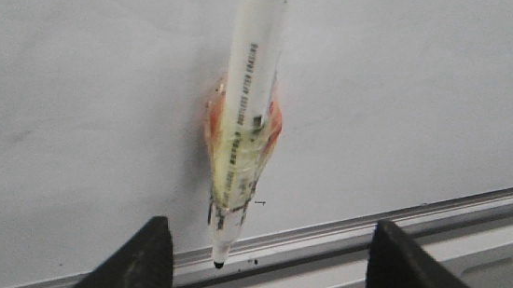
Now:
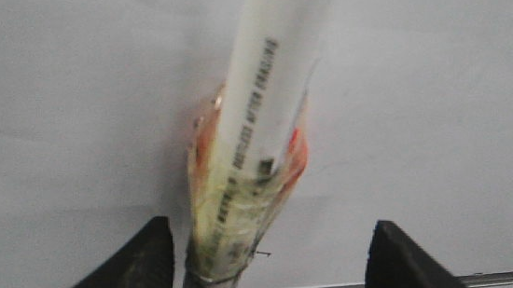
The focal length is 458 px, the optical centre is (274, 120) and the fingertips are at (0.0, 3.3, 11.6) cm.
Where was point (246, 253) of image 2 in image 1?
[250, 187]
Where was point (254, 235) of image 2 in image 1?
[253, 173]
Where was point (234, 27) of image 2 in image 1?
[228, 40]
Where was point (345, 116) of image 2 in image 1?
[304, 89]
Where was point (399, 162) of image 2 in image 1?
[347, 120]
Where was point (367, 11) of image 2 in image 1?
[308, 18]
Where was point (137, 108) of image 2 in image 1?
[167, 100]
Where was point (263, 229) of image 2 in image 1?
[259, 172]
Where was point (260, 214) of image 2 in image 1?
[257, 156]
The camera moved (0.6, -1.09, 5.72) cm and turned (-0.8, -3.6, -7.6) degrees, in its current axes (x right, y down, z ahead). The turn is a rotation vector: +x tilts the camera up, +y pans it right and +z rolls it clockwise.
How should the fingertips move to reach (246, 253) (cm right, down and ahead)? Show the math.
Same point in image 1: (250, 187)
Lens distortion: small
With the camera's turn undone = (250, 187) rotated by (0.8, 3.6, 7.6) degrees = (271, 179)
Disparity in y = 179 - 253 = -74 px
Pixels from centre = 179 - 120 = 59 px
Depth = (focal length * move down - pixels from centre * move ahead) / disparity = (458 * (-1.09) - 59 * 5.72) / (-74) = (-499.22 - 337.48) / (-74) = -836.7 / (-74) = 11.3 cm
Right of the camera = (x - centre x) * depth / focal length = (246 - 274) * 11.3 / 458 = -0.7 cm
Down from the camera = (y - centre y) * depth / focal length = (253 - 120) * 11.3 / 458 = 3.3 cm
From the fingertips = (right, down, depth) - fingertips = (-0.7, 3.3, 11.3) - (0.0, 3.3, 11.6) = (-0.7, 0.0, -0.3) cm
Between the fingers? yes
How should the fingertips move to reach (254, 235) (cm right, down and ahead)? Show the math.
Same point in image 1: (253, 173)
Lens distortion: small
With the camera's turn undone = (253, 173) rotated by (0.8, 3.6, 7.6) degrees = (275, 165)
Disparity in y = 165 - 235 = -70 px
Pixels from centre = 165 - 120 = 45 px
Depth = (focal length * move down - pixels from centre * move ahead) / disparity = (458 * (-1.09) - 45 * 5.72) / (-70) = (-499.22 - 257.4) / (-70) = -756.62 / (-70) = 10.8 cm
Right of the camera = (x - centre x) * depth / focal length = (254 - 274) * 10.8 / 458 = -0.5 cm
Down from the camera = (y - centre y) * depth / focal length = (235 - 120) * 10.8 / 458 = 2.7 cm
From the fingertips = (right, down, depth) - fingertips = (-0.5, 2.7, 10.8) - (0.0, 3.3, 11.6) = (-0.5, -0.6, -0.8) cm
Between the fingers? yes
